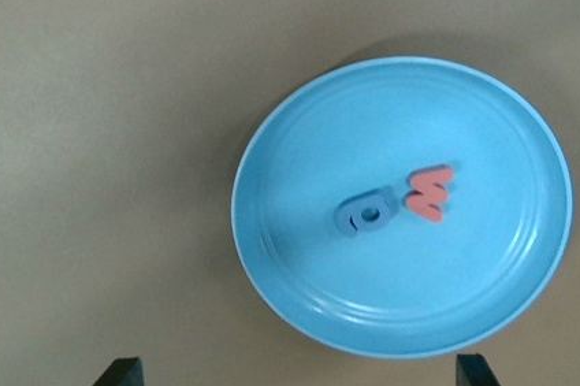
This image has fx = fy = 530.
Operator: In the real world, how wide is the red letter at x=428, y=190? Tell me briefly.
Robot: Around 24 mm across.
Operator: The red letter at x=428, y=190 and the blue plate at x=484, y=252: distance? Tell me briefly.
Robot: 58 mm
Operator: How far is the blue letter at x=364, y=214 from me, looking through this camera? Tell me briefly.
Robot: 328 mm from the camera.
